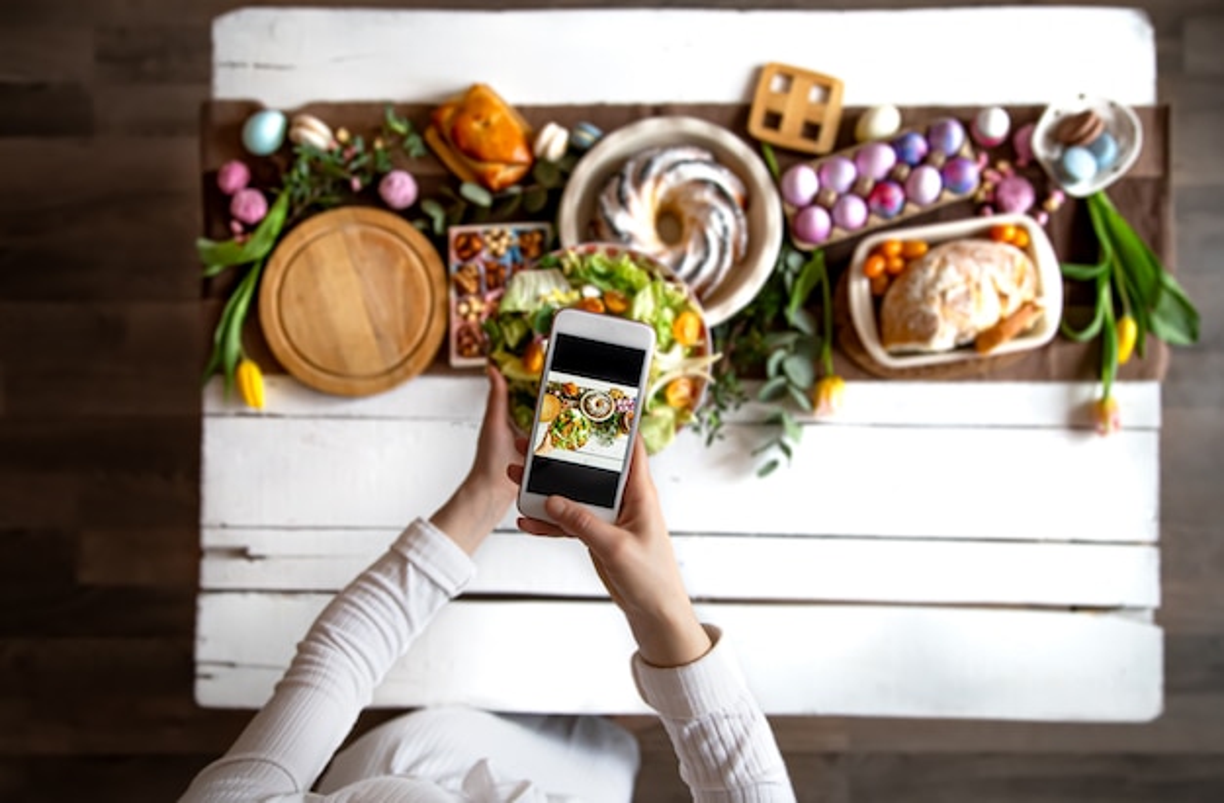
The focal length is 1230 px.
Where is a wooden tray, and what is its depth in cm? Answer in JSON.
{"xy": [354, 301], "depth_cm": 156.2}
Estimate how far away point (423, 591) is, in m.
1.244
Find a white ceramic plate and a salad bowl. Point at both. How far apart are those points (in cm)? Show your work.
White ceramic plate: at (722, 153), depth ≈ 155.7 cm
Salad bowl: at (616, 297), depth ≈ 141.9 cm
Difference across the image ≈ 23.6 cm
Depth difference = 155.7 - 141.9 = 13.8 cm
Total distance = √(difference across the image² + depth difference²) = √(23.6² + 13.8²) = 27.3 cm
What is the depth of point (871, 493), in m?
1.591
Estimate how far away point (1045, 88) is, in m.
1.583
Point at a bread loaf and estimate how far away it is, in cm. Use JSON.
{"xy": [955, 295], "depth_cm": 147.2}
